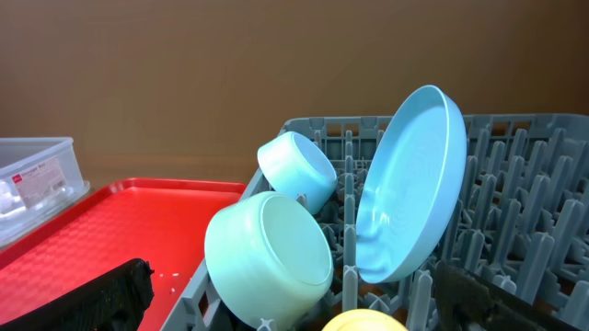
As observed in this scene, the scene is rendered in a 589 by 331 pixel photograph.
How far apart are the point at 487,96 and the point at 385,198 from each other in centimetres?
34.4

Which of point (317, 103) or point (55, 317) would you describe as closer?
point (55, 317)

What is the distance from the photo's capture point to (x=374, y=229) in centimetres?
33.8

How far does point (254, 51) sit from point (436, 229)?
0.49 meters

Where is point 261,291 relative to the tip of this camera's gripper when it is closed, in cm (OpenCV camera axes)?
(-2.1, 5.5, 11.5)

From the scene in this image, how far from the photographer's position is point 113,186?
0.56m

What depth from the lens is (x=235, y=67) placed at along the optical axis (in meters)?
0.59

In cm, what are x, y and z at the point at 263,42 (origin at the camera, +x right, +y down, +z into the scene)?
(-5.2, -23.0, 56.1)

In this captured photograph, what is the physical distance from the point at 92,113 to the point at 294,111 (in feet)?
1.60

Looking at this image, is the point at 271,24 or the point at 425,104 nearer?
the point at 425,104

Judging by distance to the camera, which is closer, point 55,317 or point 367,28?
point 55,317

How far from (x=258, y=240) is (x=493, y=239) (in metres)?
0.27

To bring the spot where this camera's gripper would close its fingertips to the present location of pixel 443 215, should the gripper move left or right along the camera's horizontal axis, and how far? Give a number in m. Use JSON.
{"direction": "right", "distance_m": 0.095}

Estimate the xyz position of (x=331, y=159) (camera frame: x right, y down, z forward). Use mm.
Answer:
(80, -11, 589)

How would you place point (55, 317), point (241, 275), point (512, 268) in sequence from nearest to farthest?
point (55, 317), point (241, 275), point (512, 268)

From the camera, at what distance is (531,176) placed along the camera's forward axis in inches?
16.69

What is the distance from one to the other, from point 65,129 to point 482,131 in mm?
926

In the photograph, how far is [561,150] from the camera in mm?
474

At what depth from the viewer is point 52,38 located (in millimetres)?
639

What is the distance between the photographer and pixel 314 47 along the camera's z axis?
54.7cm

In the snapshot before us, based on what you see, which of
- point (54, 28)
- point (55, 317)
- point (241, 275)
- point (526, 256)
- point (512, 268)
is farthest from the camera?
point (54, 28)

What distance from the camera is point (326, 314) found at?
287 millimetres

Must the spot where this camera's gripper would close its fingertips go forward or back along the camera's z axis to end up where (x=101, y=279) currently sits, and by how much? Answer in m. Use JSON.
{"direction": "back", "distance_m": 0.019}

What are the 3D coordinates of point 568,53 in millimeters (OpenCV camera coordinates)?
(448, -180, 479)

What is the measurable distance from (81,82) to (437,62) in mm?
751

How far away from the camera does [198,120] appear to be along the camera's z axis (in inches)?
25.95

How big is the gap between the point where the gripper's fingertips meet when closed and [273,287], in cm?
12.5
